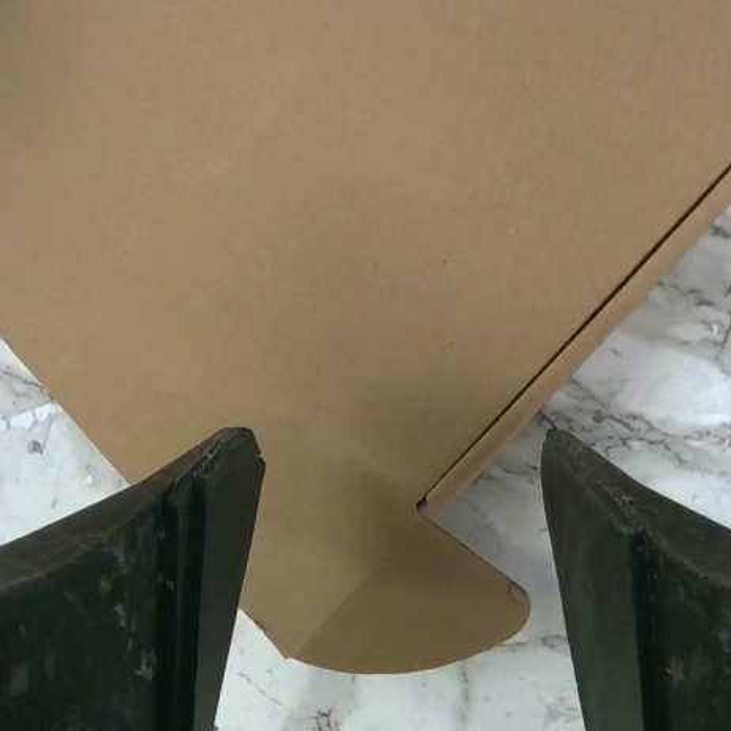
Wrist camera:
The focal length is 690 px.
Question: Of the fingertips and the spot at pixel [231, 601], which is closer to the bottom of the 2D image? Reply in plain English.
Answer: The spot at pixel [231, 601] is nearer the bottom of the 2D image than the fingertips.

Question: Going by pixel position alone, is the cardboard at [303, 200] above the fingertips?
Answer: Yes.

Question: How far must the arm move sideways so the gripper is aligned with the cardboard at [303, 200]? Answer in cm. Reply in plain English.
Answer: In the left-right direction, the cardboard at [303, 200] is displaced from the claw by 2.8 centimeters left.

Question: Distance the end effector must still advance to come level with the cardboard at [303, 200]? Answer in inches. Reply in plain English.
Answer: The remaining forward travel before the fingers are even with the cardboard at [303, 200] is 3.1 inches.

